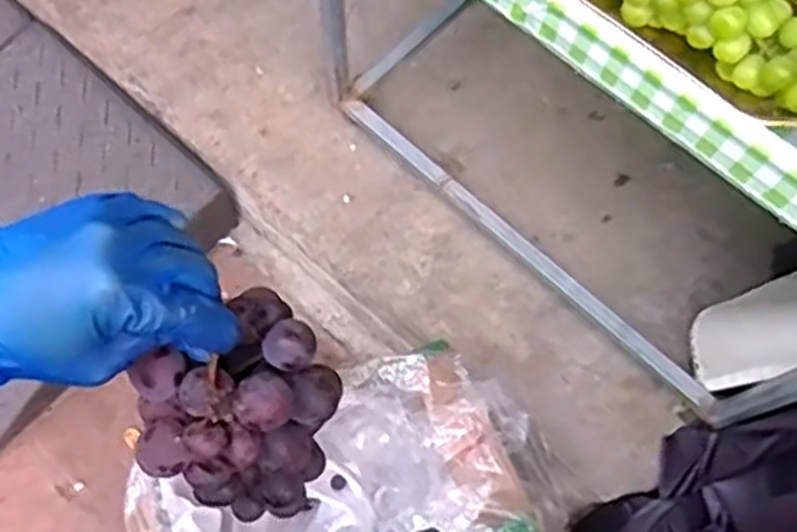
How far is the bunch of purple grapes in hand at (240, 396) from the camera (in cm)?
39.8
